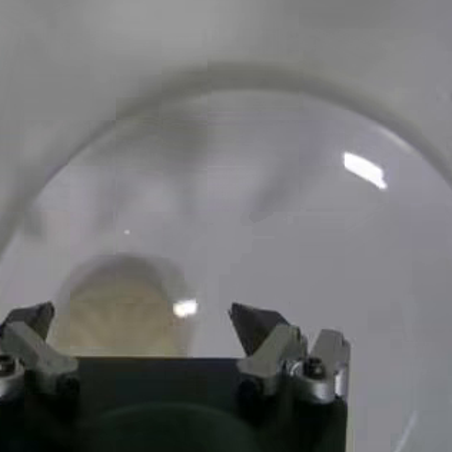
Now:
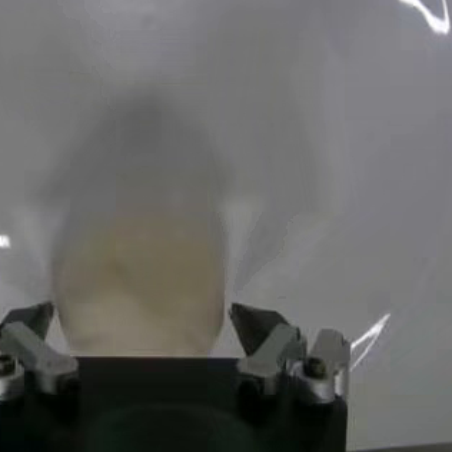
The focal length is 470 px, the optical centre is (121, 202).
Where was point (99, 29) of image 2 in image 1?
[223, 265]
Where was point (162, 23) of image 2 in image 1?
[270, 263]
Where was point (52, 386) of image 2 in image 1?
on the gripper
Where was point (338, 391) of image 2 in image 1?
on the gripper
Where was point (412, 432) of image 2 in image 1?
out of view
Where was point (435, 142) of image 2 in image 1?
out of view
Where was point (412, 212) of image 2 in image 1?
out of view
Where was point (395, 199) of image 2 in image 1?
out of view
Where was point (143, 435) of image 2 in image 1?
on the gripper
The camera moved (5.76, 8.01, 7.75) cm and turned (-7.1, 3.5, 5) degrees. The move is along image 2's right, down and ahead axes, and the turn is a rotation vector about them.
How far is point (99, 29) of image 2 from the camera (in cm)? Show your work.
Match in image 1: (223, 265)
Lens distortion: small
With the camera's turn undone = (223, 265) rotated by (7.1, -3.5, -5) degrees = (195, 198)
Parallax in y = 198 − 29 = 169 px
Pixels from centre = 198 − 202 = -4 px
Depth = (focal length × move down − pixels from centre × move ahead) ÷ parallax = (470 × 8.01 − (-4) × 7.75) ÷ 169 = (3764.7 − (-31)) ÷ 169 = 3795.7 ÷ 169 = 22.5 cm
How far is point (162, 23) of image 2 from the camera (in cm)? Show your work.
Match in image 1: (270, 263)
Lens distortion: small
With the camera's turn undone = (270, 263) rotated by (7.1, -3.5, -5) degrees = (240, 192)
Parallax in y = 192 − 23 = 169 px
Pixels from centre = 192 − 202 = -10 px
Depth = (focal length × move down − pixels from centre × move ahead) ÷ parallax = (470 × 8.01 − (-10) × 7.75) ÷ 169 = (3764.7 − (-77.5)) ÷ 169 = 3842.2 ÷ 169 = 22.7 cm
